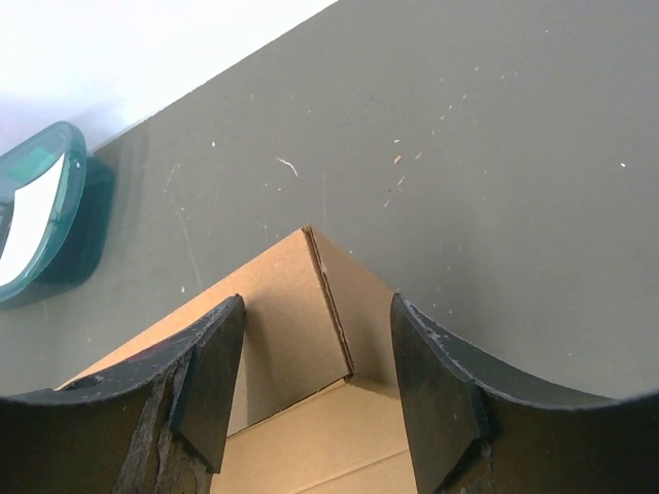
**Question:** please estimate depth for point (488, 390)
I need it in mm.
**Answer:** Around 69 mm

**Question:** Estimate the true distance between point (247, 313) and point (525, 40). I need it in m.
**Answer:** Around 0.33 m

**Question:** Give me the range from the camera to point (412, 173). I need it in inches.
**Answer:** Around 14 in

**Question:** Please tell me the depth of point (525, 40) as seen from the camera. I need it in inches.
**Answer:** Around 13 in

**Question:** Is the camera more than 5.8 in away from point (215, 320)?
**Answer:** No

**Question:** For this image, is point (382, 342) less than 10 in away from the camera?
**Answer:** Yes

